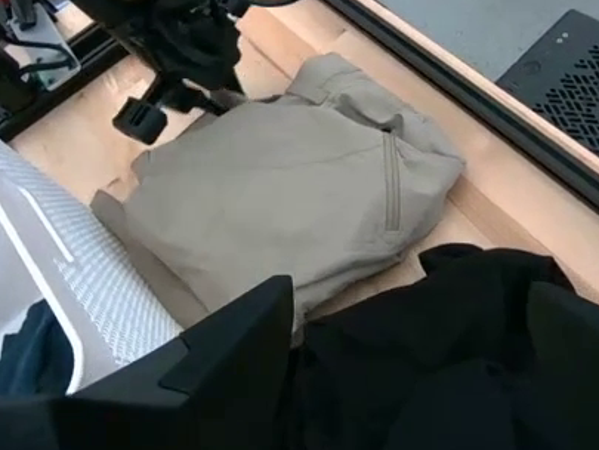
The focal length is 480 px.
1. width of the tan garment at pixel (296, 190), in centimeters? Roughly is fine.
26 cm.
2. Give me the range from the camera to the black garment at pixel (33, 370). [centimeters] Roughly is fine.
35 cm.
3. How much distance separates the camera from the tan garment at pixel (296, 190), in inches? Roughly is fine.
16 in.
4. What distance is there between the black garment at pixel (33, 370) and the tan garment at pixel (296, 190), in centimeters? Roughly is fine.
24 cm.
